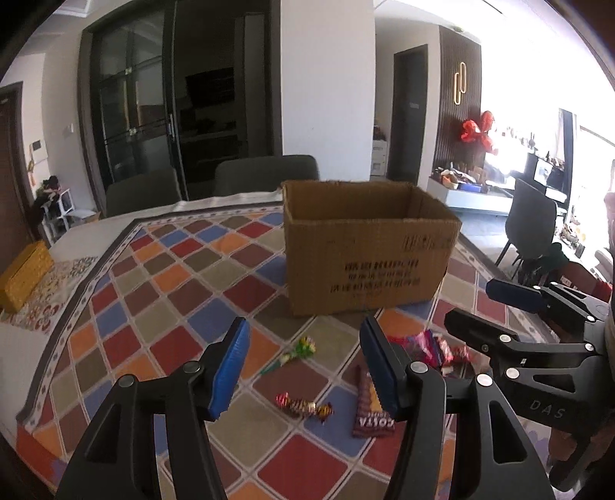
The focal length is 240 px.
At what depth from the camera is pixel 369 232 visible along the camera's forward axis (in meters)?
0.25

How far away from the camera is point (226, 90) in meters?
2.58

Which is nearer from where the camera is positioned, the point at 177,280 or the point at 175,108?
the point at 177,280

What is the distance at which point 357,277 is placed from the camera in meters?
0.29

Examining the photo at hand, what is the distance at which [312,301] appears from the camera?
31.2 cm

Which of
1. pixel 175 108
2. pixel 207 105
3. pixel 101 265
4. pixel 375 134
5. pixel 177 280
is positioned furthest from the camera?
pixel 375 134

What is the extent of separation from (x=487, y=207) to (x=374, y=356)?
3110 millimetres

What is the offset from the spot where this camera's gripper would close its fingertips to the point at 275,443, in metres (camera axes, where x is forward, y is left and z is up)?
(0.058, 0.030, -0.151)

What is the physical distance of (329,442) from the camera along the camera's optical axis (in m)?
0.19

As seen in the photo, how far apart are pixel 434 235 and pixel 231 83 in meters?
3.56

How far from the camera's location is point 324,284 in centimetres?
29.4

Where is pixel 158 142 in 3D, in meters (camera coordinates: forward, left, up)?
(1.284, 1.040, 0.844)

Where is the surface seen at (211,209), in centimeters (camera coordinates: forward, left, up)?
(66.1, 28.0, 15.7)

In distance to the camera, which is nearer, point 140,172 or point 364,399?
point 364,399

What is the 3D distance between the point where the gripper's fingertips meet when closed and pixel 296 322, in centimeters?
20.1

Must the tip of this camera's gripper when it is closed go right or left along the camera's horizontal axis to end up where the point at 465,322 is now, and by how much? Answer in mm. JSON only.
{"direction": "right", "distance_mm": 97}

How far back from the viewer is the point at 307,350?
26.7 cm

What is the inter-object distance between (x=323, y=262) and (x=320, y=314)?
0.312ft

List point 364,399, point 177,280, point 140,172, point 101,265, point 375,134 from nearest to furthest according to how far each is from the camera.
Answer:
point 364,399 → point 177,280 → point 101,265 → point 140,172 → point 375,134

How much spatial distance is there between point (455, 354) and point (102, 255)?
2.621 ft

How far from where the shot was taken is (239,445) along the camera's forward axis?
0.603ft

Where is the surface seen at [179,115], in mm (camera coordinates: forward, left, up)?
(2688, 1877, 2185)

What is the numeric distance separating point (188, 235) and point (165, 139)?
1289mm

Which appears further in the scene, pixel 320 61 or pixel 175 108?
pixel 175 108

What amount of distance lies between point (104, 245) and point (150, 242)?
0.20m

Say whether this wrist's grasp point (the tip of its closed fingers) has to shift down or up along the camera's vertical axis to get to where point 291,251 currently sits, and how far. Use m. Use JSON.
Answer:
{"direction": "up", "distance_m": 0.046}

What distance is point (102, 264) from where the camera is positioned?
440 mm
